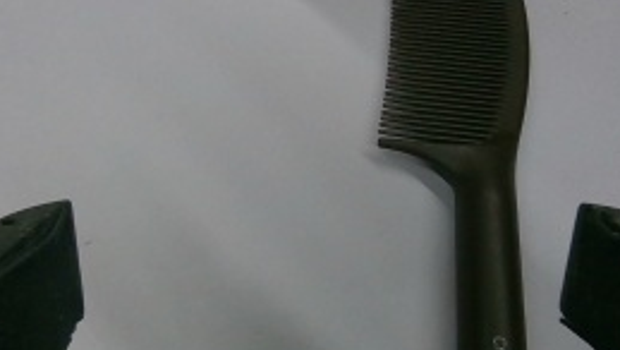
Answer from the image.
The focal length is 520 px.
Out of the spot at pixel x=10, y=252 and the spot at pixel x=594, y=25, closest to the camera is the spot at pixel x=10, y=252.
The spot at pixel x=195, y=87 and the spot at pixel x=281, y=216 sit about 6 centimeters from each other.
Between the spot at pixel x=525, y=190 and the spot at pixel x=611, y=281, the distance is 10 centimeters.
